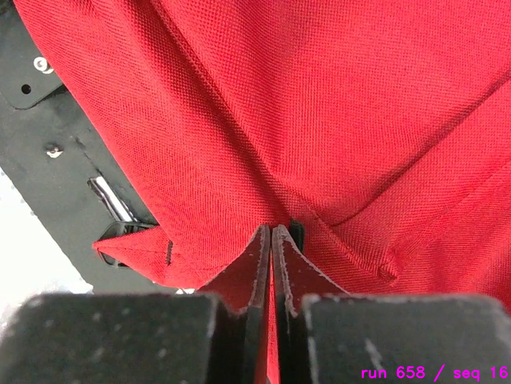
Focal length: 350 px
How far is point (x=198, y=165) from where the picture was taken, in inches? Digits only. 6.4
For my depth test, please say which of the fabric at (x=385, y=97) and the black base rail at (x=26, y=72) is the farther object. black base rail
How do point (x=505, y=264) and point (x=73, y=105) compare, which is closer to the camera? point (x=505, y=264)
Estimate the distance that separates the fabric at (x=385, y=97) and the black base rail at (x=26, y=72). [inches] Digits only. 8.6
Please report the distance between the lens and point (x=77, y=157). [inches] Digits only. 9.3
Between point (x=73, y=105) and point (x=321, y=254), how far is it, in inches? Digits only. 7.4
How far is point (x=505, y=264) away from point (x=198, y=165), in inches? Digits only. 6.4
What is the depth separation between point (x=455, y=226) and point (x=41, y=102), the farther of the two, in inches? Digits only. 2.3
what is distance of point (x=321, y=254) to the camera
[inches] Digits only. 6.7
